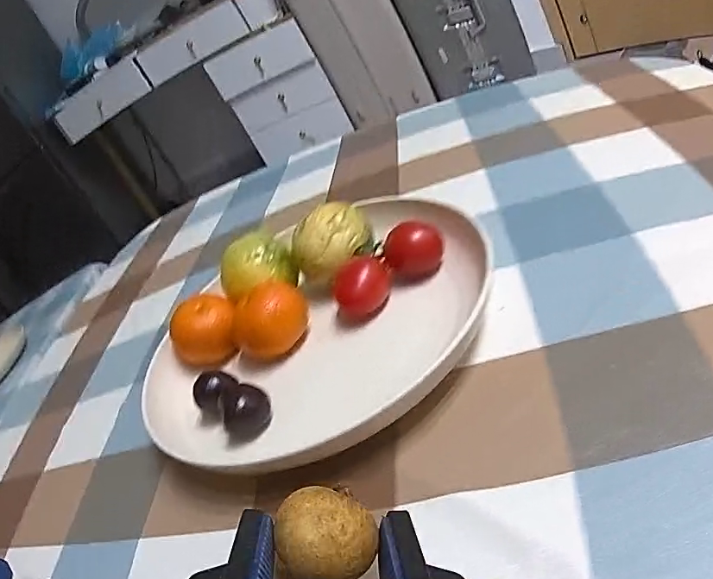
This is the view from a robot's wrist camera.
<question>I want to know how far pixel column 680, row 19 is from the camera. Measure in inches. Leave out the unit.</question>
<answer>76.1</answer>
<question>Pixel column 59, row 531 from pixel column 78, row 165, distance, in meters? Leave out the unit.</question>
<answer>2.178</answer>
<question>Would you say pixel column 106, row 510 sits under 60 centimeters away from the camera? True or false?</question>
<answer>True</answer>
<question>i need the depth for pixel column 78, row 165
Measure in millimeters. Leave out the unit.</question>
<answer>2043</answer>
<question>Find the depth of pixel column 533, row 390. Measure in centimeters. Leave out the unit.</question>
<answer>20.5</answer>
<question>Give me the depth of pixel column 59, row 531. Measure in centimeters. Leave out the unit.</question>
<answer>25.2</answer>
